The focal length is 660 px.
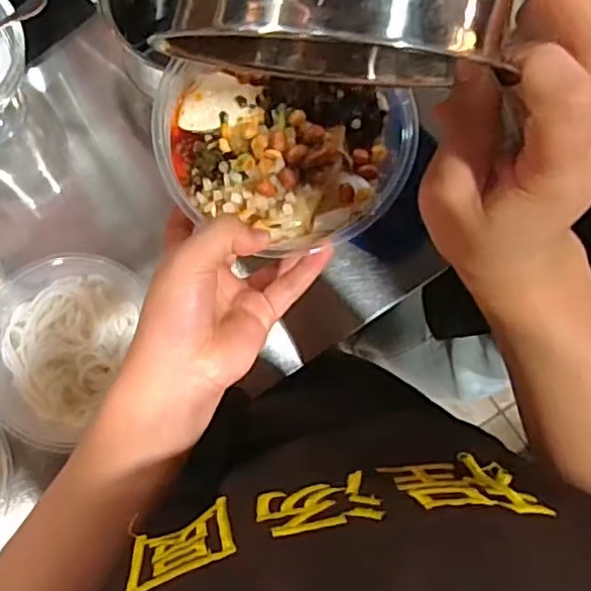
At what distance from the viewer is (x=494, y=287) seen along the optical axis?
30.7 cm

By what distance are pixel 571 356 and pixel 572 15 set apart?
148 mm

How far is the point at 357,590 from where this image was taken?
0.736ft

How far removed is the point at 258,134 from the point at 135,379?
0.497 ft

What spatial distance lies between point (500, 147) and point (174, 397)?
17.8cm

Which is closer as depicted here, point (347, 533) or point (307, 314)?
point (347, 533)

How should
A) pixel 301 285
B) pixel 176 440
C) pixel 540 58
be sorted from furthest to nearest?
1. pixel 301 285
2. pixel 176 440
3. pixel 540 58

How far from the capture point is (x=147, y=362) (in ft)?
1.032

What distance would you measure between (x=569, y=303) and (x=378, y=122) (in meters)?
0.144

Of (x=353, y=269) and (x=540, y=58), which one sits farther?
(x=353, y=269)

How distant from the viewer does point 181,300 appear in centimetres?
31.5

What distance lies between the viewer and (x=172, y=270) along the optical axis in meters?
0.314

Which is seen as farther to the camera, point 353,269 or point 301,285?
point 353,269

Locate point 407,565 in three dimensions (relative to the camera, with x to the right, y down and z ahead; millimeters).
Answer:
(34, 90, 233)

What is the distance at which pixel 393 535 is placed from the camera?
247 mm

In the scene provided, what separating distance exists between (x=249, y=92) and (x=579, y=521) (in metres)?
0.257

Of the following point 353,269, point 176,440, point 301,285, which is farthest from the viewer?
point 353,269

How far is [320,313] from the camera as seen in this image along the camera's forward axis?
57.0 cm

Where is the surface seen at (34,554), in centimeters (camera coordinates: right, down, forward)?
(-12.7, 12.6, 29.7)

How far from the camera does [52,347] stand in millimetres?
492

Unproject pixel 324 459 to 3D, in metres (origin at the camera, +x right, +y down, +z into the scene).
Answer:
(0.011, 0.083, 0.342)

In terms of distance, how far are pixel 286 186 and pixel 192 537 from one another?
0.624 ft

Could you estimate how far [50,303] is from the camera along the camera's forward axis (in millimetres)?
496
